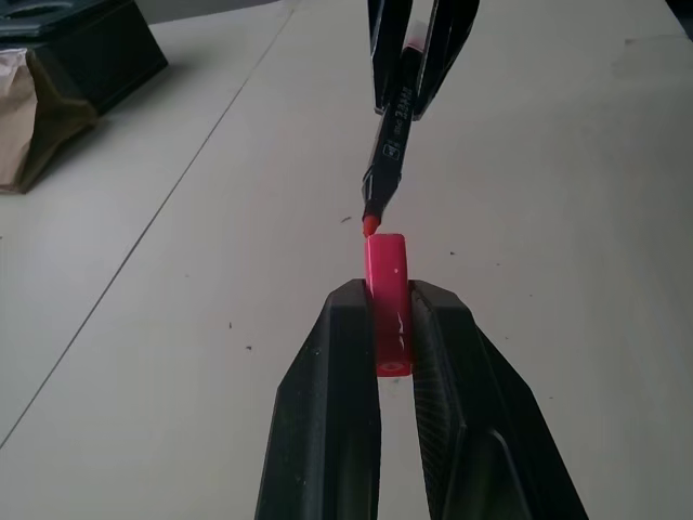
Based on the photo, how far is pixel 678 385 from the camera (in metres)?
0.16

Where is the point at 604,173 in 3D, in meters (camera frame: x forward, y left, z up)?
(0.237, -0.144, 0.049)

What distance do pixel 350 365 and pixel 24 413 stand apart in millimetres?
220

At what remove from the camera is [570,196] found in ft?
0.76

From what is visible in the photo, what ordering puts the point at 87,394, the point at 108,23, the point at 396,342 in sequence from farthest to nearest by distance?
the point at 108,23
the point at 87,394
the point at 396,342

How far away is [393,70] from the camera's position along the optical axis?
14.3 centimetres

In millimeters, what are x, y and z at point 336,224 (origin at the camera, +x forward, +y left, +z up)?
(248, 6, 21)

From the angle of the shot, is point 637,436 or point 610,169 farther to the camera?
point 610,169

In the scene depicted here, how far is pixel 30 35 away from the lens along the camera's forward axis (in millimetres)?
360

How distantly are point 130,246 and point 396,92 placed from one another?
209mm

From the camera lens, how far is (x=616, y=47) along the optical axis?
32.2 cm

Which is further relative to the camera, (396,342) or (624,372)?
(624,372)

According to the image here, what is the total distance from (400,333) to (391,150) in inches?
2.54

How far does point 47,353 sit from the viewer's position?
228 mm

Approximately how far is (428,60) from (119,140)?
12.88 inches

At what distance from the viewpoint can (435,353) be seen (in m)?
0.07

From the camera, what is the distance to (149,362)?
21.2cm

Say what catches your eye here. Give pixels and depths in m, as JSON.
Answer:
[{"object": "cap", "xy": [387, 293], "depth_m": 0.094}]
